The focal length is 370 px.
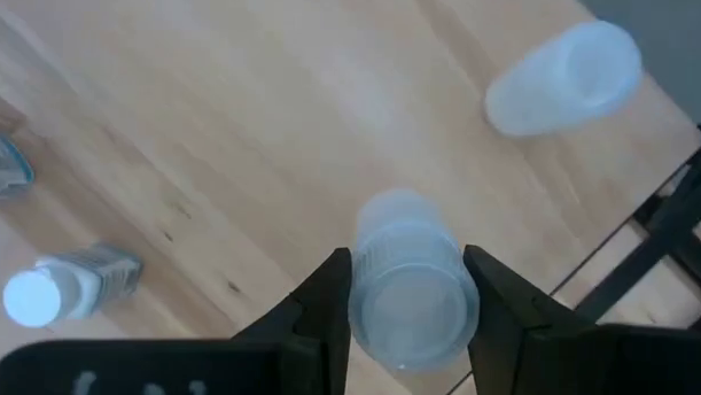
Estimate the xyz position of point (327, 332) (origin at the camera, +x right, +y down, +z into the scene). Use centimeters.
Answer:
(-0.4, 2.5, 6.9)

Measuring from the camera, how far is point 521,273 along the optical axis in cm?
18.4

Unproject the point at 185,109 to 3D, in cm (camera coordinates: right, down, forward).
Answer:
(-8.1, -4.3, 18.4)

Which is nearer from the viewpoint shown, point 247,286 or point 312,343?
point 312,343

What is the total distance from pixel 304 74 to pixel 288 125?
26 millimetres

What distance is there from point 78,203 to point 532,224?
36.9 centimetres

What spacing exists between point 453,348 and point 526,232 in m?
0.119

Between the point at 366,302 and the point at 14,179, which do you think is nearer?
the point at 366,302

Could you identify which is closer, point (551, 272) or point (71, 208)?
point (551, 272)

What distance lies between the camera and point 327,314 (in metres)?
0.070

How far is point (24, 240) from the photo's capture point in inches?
13.40

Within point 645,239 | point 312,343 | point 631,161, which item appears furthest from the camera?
point 645,239

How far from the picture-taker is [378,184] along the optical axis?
0.602 ft

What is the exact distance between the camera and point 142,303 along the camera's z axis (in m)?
0.341

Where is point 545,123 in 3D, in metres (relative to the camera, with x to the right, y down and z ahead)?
(0.074, -0.028, 0.140)

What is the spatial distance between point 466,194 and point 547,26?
9.0cm

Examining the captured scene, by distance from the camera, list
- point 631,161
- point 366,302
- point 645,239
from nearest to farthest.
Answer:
point 366,302, point 631,161, point 645,239

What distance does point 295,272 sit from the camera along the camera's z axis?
0.187 meters

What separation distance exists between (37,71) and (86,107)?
0.171 ft

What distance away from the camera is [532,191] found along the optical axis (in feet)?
0.597

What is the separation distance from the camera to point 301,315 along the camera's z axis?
0.067 meters

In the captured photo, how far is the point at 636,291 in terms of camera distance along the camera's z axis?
1.084ft

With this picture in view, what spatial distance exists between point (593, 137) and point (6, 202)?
45.9 cm
